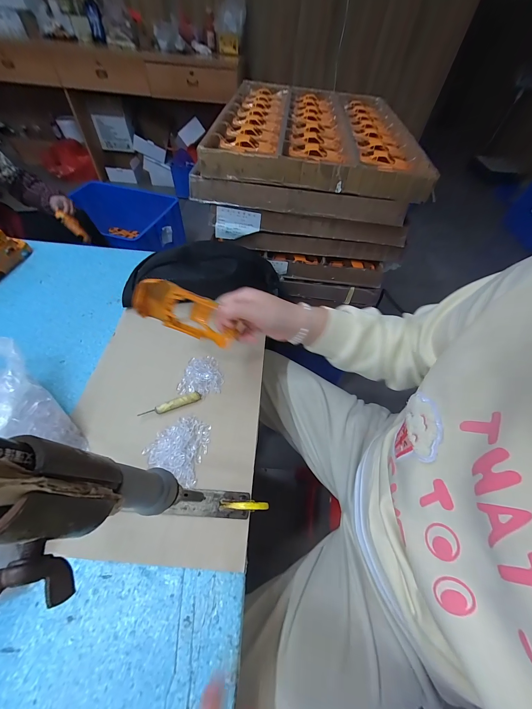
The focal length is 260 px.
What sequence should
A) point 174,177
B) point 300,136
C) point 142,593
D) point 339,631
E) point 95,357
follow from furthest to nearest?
point 174,177 → point 300,136 → point 95,357 → point 339,631 → point 142,593

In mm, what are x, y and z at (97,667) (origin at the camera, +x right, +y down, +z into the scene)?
(-159, 295, 243)

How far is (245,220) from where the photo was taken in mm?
589

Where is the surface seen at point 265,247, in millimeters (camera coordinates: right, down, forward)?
(-2, -265, 638)

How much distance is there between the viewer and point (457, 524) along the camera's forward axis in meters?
0.233

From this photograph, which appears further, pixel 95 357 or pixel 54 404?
pixel 95 357

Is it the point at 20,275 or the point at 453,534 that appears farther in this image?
the point at 20,275

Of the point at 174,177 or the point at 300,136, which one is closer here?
the point at 300,136

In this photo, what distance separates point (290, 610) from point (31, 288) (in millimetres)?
730

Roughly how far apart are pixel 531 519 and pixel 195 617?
0.313m

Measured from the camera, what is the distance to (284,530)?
0.780 meters

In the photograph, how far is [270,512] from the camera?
2.725 ft

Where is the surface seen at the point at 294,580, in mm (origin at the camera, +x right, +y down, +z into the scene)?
(44, 349, 398)

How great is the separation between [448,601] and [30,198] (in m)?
1.644

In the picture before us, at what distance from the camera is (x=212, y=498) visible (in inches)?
12.78

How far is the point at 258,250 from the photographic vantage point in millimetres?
643

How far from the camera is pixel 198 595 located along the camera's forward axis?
0.274 m

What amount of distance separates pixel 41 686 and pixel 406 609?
1.250ft

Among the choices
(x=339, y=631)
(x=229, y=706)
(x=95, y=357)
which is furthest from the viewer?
(x=95, y=357)

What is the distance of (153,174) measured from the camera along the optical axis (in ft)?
7.561

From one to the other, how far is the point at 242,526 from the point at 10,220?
5.189 ft

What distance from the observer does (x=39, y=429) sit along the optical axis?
31.8 centimetres

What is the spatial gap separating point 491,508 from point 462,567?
6.6 centimetres
